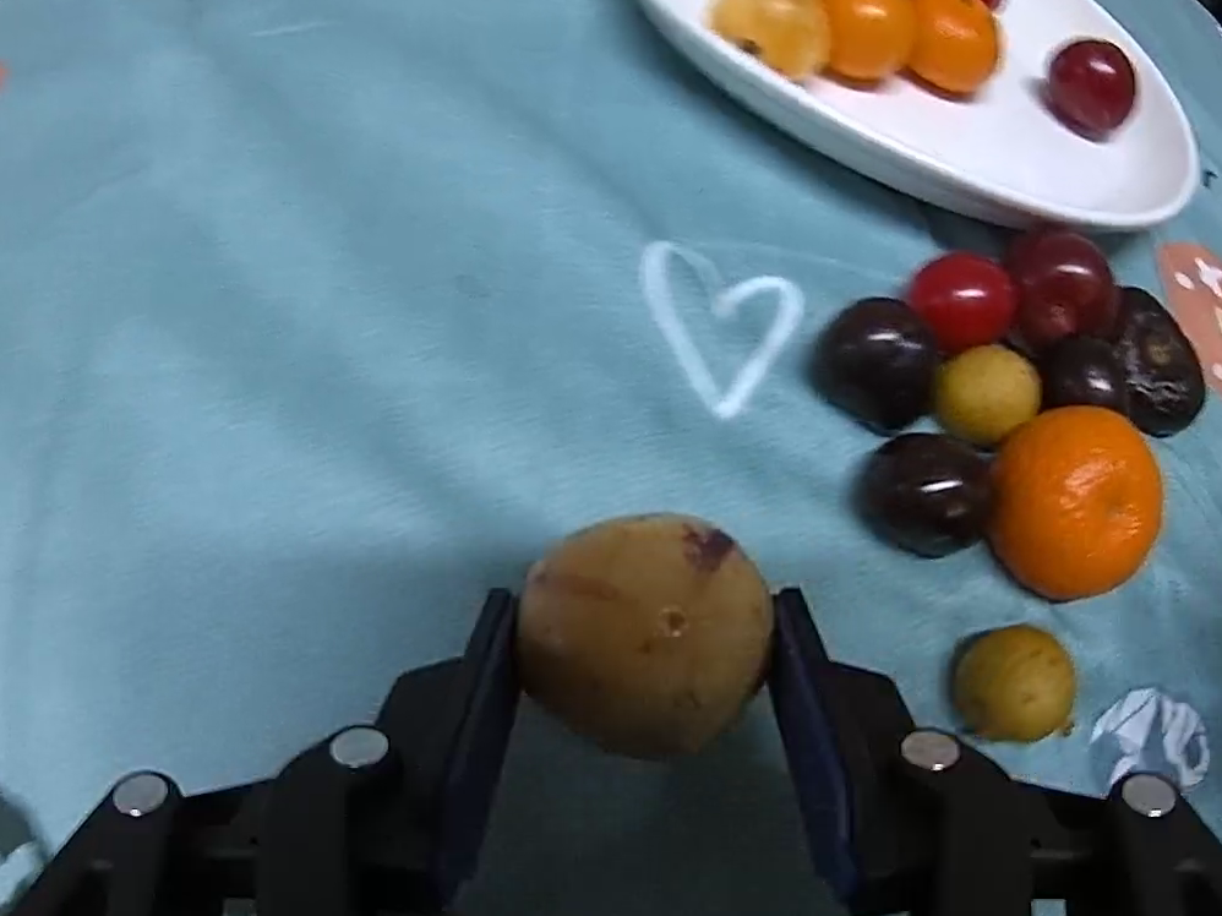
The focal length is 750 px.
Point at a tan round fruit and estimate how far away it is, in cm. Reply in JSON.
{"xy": [642, 674], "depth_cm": 10.0}
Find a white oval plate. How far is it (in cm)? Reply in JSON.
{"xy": [887, 153], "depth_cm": 18.4}
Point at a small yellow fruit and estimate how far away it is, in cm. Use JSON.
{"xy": [1013, 680], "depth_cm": 13.3}
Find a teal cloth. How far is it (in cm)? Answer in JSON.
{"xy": [273, 189], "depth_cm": 17.9}
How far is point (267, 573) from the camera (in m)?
0.135
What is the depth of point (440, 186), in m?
0.189
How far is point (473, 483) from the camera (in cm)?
15.4
